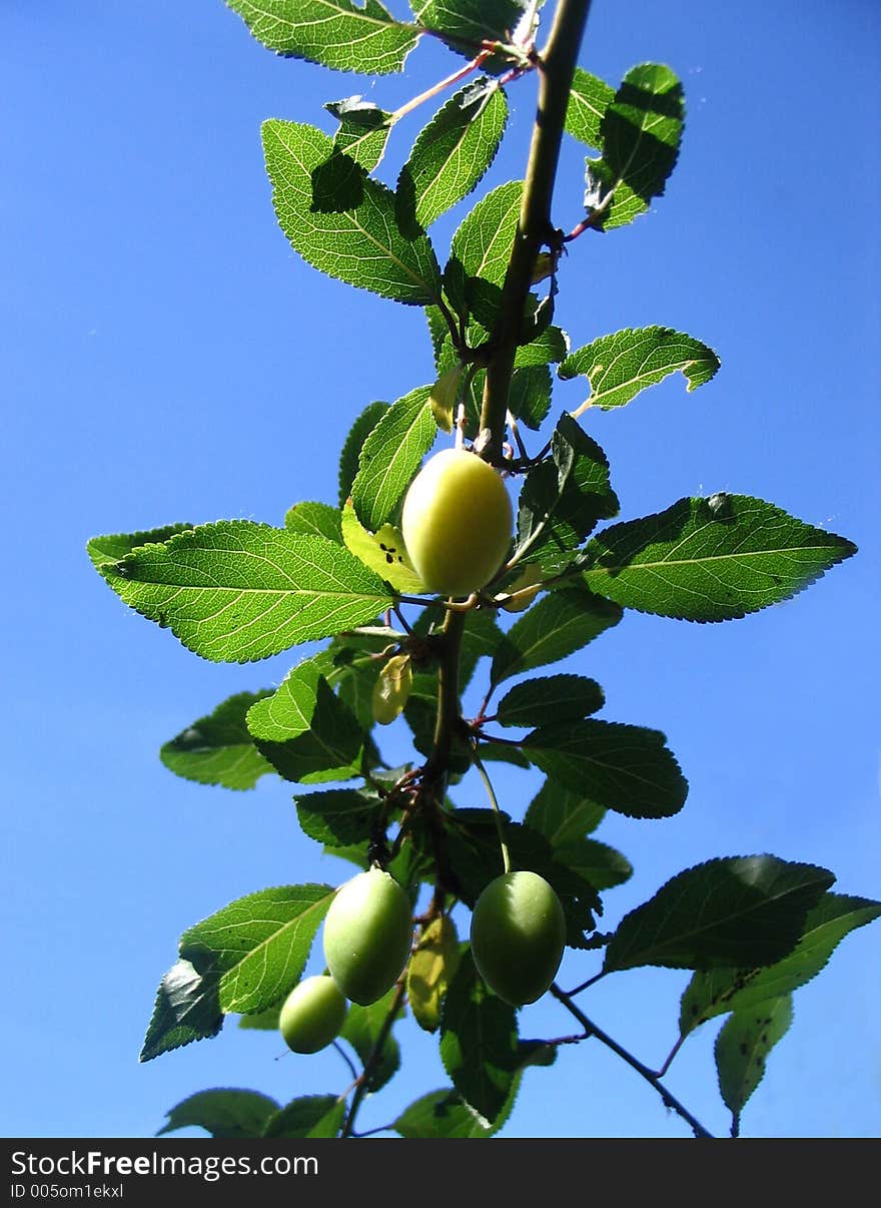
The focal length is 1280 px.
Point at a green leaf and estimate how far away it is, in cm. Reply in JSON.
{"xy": [247, 588], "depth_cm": 26.5}
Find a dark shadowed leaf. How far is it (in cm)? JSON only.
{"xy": [722, 916], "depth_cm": 30.1}
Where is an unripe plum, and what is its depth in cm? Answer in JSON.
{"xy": [457, 522], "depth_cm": 23.6}
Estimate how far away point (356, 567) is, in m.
0.271
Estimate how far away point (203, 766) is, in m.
0.375
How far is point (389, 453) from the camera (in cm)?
27.5
